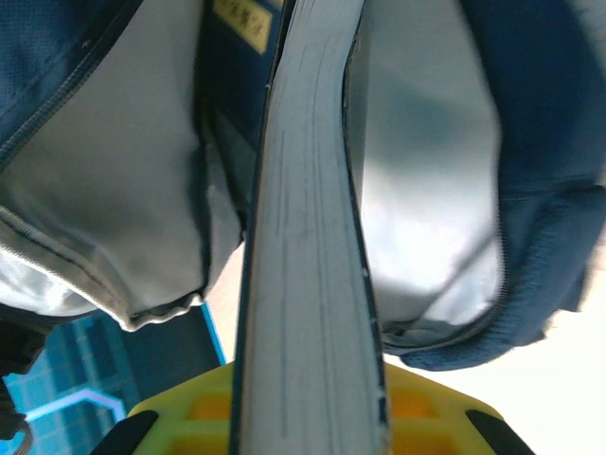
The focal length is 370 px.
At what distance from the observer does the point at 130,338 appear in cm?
77.1

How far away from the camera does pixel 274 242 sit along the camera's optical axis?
0.201 feet

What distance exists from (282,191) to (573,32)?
179mm

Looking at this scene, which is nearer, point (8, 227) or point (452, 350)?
point (8, 227)

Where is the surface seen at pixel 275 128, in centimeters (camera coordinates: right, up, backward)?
(-0.6, 2.1, -7.4)

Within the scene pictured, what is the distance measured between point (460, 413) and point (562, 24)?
7.35 inches

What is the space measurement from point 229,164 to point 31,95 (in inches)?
10.70

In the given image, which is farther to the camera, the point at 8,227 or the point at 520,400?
the point at 520,400

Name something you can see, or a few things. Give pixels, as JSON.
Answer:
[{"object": "lining walls", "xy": [114, 171]}]

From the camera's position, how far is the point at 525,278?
0.180 metres

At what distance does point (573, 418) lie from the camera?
0.718 feet

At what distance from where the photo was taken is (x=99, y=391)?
0.718 m

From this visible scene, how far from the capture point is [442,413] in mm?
61

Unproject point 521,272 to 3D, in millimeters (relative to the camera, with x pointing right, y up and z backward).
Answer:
(107, -20, -181)

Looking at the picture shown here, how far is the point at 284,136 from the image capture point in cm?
7.3

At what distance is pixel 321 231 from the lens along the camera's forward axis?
0.206ft

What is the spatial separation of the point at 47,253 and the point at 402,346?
21.1 cm

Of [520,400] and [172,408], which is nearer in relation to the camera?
[172,408]
